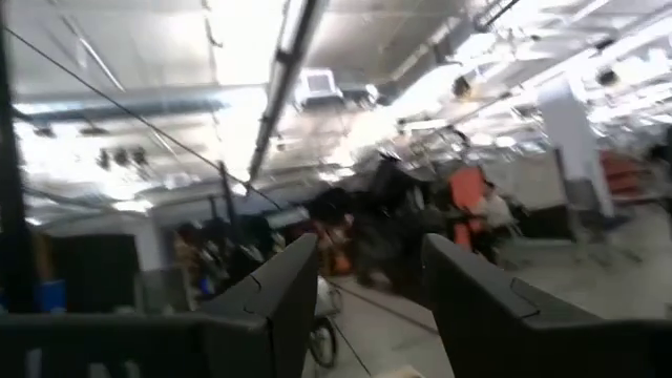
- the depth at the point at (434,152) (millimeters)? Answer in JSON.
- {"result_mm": 5748}
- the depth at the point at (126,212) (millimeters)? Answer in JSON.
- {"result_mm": 4465}
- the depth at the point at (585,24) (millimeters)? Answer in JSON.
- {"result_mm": 3725}
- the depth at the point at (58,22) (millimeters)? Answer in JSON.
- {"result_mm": 2416}
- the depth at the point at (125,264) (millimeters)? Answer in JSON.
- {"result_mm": 3765}
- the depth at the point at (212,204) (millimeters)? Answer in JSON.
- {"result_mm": 4840}
